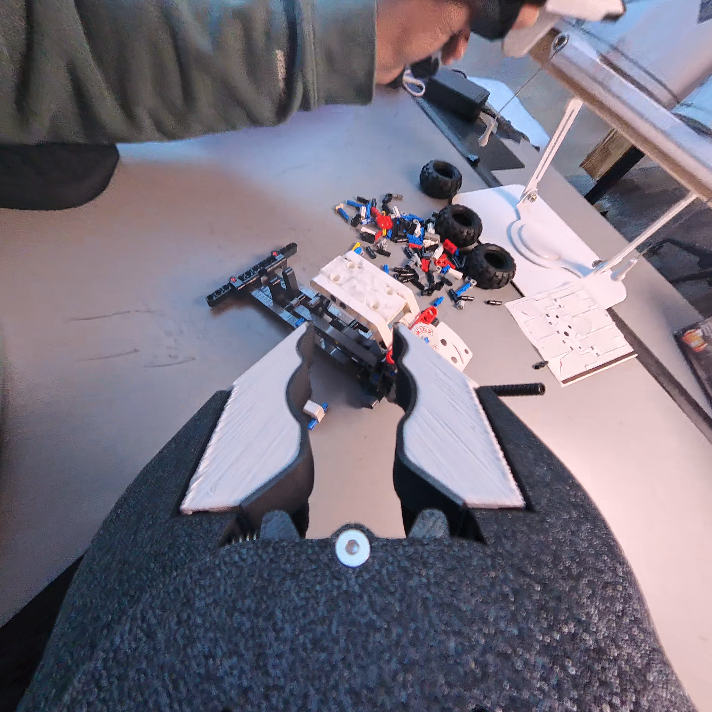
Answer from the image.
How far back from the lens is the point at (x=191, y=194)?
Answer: 31.1 centimetres
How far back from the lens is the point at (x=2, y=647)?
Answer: 13.6 centimetres
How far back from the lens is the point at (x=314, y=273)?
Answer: 30.0 centimetres
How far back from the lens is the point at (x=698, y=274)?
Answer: 161.2 centimetres
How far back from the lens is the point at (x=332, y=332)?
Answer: 22.2 centimetres
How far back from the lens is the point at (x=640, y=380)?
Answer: 32.9 centimetres
